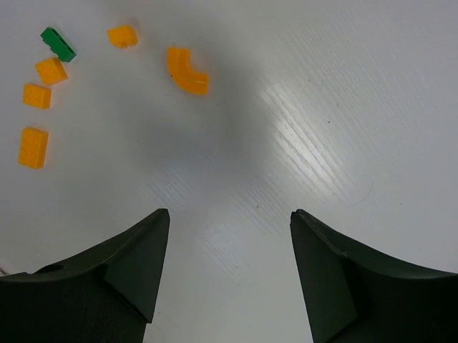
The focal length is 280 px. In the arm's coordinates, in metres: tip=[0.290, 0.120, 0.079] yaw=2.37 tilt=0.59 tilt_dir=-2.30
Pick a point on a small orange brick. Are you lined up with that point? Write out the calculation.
Small orange brick: at (37, 96)
Spot straight below the gripper: (233, 170)
Offset right in the image ≈ -0.154 m
Offset up in the image ≈ 0.064 m
Image right, in the arm's axes = (cos(yaw), sin(yaw)) = (cos(2.37), sin(2.37)) = (-0.717, 0.697)
Image up, in the arm's axes = (-sin(yaw), cos(yaw)) = (-0.697, -0.717)
Move = offset right * image right + offset up * image up = -0.154 * (-0.717, 0.697) + 0.064 * (-0.697, -0.717) = (0.066, -0.153) m
New position = tip + move = (0.290, 0.120) + (0.066, -0.153) = (0.356, -0.033) m
Length of the move = sqrt(0.066^2 + (-0.153)^2) = 0.167 m
Lined up (within 0.02 m)? 0.167 >= 0.02, so no
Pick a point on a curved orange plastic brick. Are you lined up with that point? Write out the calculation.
Curved orange plastic brick: at (191, 81)
Spot straight below the gripper: (233, 170)
Offset right in the image ≈ -0.032 m
Offset up in the image ≈ 0.073 m
Image right, in the arm's axes = (cos(yaw), sin(yaw)) = (cos(2.37), sin(2.37)) = (-0.717, 0.697)
Image up, in the arm's axes = (-sin(yaw), cos(yaw)) = (-0.697, -0.717)
Move = offset right * image right + offset up * image up = -0.032 * (-0.717, 0.697) + 0.073 * (-0.697, -0.717) = (-0.028, -0.075) m
New position = tip + move = (0.290, 0.120) + (-0.028, -0.075) = (0.262, 0.045) m
Length of the move = sqrt((-0.028)^2 + (-0.075)^2) = 0.080 m
Lined up (within 0.02 m)? 0.080 >= 0.02, so no
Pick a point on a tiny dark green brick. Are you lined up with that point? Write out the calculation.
Tiny dark green brick: at (51, 37)
Spot straight below the gripper: (233, 170)
Offset right in the image ≈ -0.136 m
Offset up in the image ≈ 0.107 m
Image right, in the arm's axes = (cos(yaw), sin(yaw)) = (cos(2.37), sin(2.37)) = (-0.717, 0.697)
Image up, in the arm's axes = (-sin(yaw), cos(yaw)) = (-0.697, -0.717)
Move = offset right * image right + offset up * image up = -0.136 * (-0.717, 0.697) + 0.107 * (-0.697, -0.717) = (0.023, -0.172) m
New position = tip + move = (0.290, 0.120) + (0.023, -0.172) = (0.313, -0.052) m
Length of the move = sqrt(0.023^2 + (-0.172)^2) = 0.174 m
Lined up (within 0.02 m)? 0.174 >= 0.02, so no
